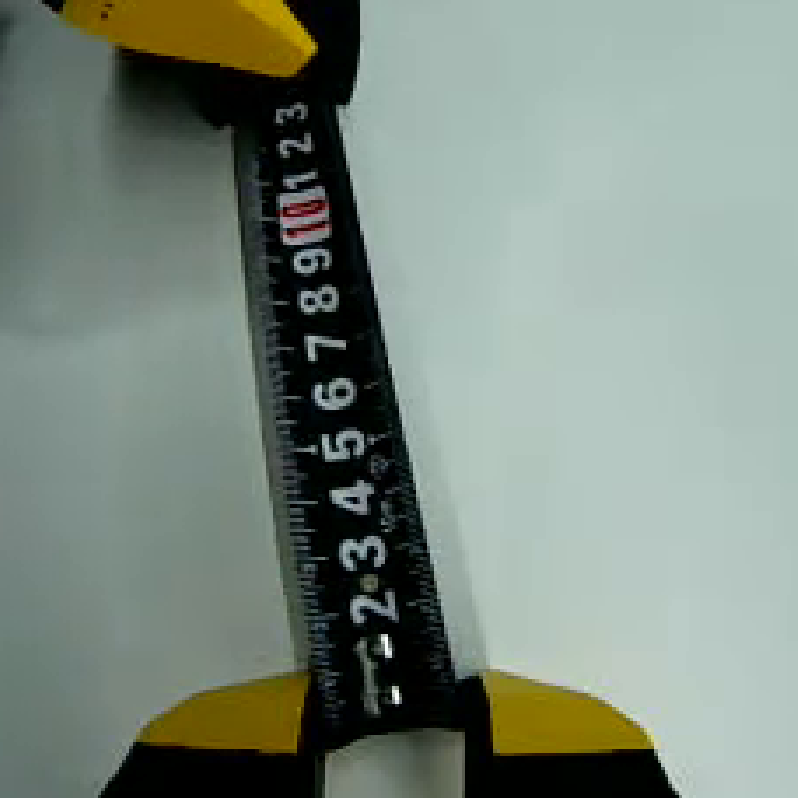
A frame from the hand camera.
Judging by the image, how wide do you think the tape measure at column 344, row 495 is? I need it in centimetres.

2.2 cm.

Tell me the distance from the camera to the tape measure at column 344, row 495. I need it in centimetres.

11.7 cm.

